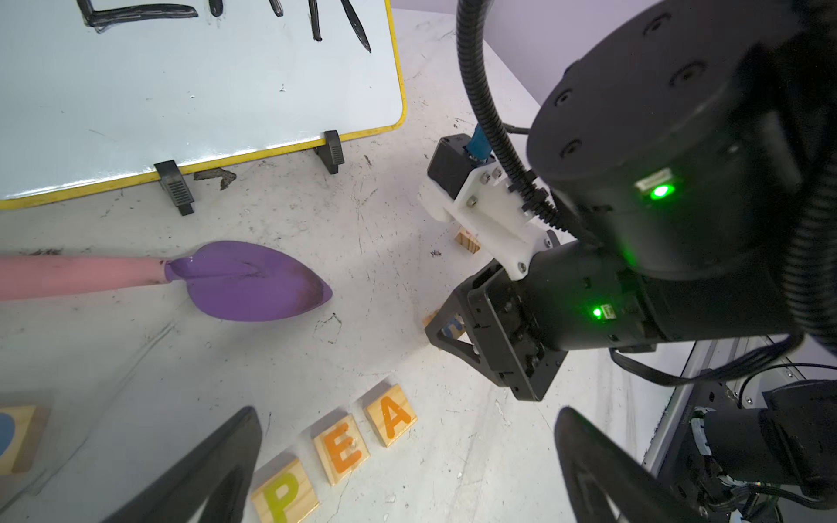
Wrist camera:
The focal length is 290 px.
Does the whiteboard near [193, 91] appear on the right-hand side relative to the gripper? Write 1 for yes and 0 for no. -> 0
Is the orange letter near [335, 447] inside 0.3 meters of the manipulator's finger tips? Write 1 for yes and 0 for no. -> 1
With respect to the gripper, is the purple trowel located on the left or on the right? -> Left
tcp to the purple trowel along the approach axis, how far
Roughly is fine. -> Around 0.12 meters
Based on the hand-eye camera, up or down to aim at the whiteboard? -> Up
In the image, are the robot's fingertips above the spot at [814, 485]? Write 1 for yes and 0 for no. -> 1
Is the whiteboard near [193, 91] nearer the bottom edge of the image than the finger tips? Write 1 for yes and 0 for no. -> 0
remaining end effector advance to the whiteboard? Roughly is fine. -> Around 0.20 meters
